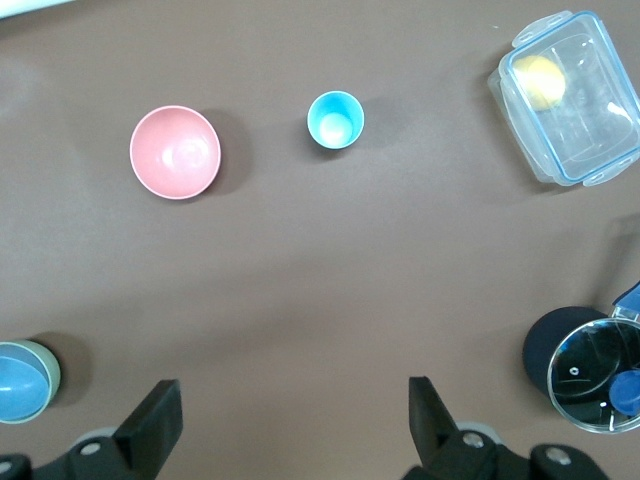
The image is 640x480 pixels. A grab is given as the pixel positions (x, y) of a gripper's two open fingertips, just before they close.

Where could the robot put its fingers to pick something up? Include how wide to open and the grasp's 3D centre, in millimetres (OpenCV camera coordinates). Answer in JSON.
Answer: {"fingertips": [[305, 123], [365, 122]], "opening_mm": 90, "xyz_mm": [20, -180, 588]}

